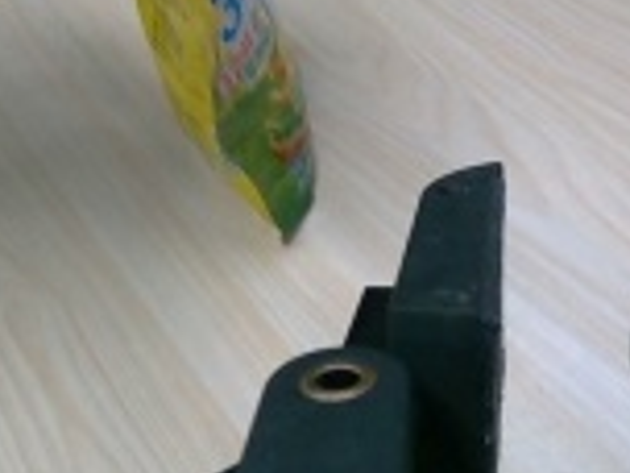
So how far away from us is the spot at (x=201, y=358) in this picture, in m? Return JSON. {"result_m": 0.315}
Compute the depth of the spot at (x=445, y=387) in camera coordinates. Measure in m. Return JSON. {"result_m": 0.075}
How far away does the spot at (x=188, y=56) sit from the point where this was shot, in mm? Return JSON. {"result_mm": 296}
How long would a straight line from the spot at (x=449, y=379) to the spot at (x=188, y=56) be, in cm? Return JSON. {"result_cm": 23.7}
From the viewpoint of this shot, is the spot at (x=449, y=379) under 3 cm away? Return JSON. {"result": false}
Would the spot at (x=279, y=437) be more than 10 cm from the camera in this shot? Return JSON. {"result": false}
